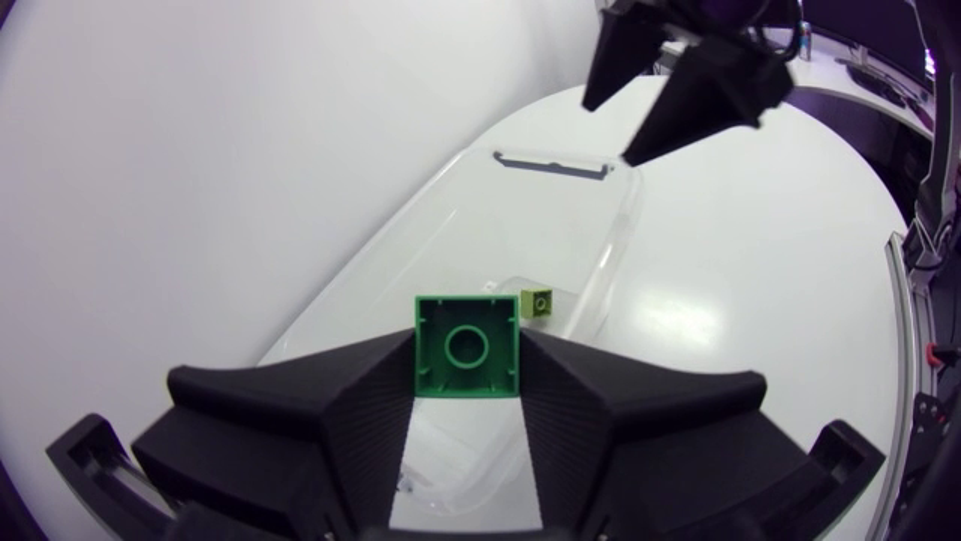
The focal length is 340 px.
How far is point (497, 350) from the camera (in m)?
0.102
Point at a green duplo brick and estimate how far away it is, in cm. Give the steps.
Position in the image: (467, 346)
Endpoints: (466, 296), (466, 397)
Apparent size = 397 - 296 = 101 px
True size ~ 3.2 cm
Depth = focal length * true size / apparent size = 340 * 3.2 / 101 = 10.8 cm
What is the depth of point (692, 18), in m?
0.123
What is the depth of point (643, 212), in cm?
44.3
